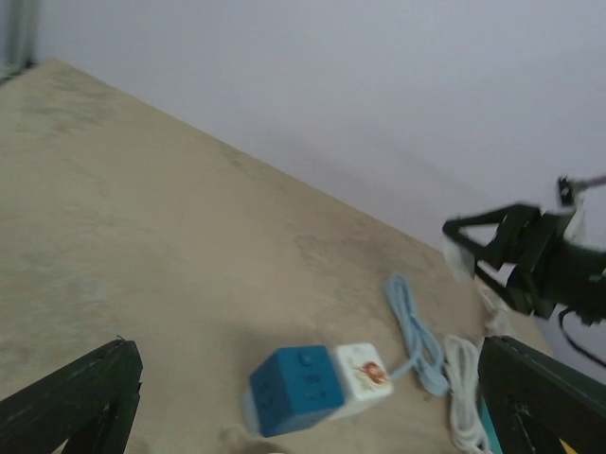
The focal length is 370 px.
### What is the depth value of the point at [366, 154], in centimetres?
68.7 centimetres

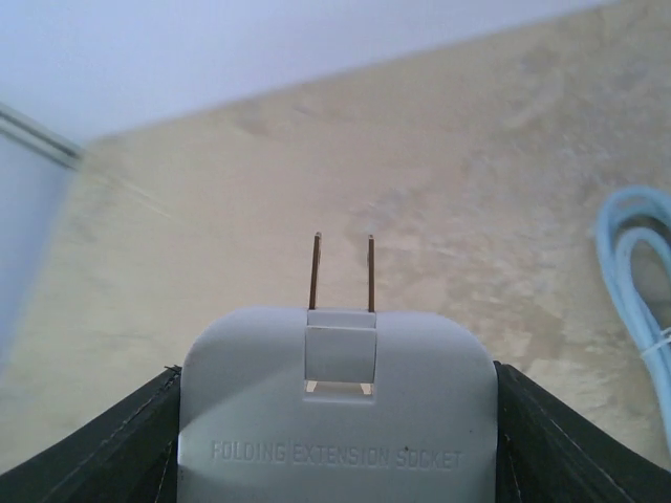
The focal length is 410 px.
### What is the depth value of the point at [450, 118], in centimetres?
33.7 centimetres

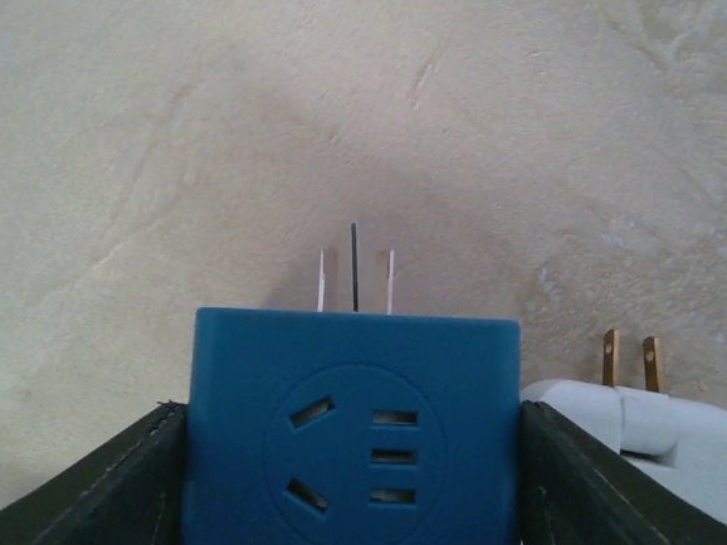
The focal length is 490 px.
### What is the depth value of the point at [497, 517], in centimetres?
8.3 centimetres

